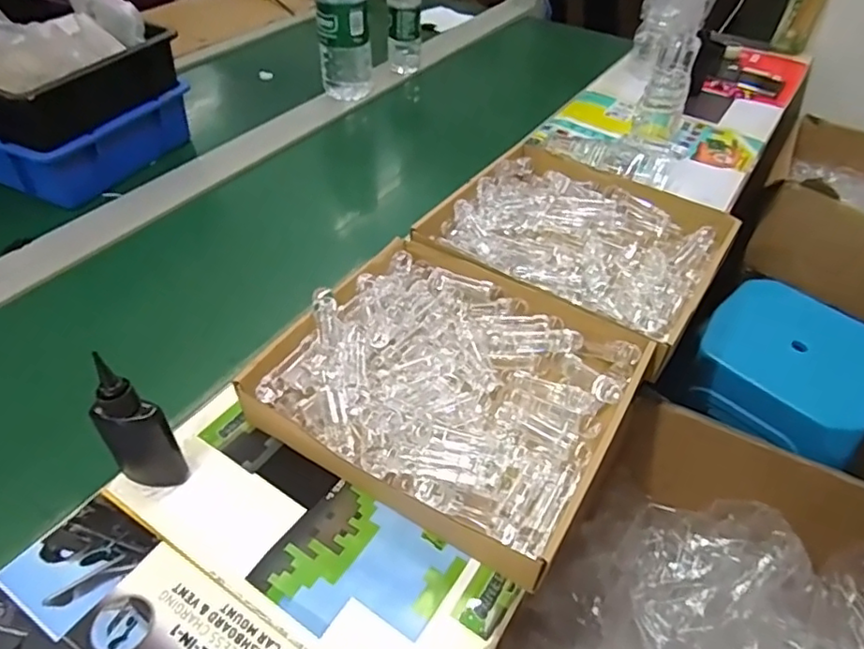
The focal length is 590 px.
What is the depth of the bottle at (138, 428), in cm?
46.9
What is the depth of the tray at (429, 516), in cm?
56.6
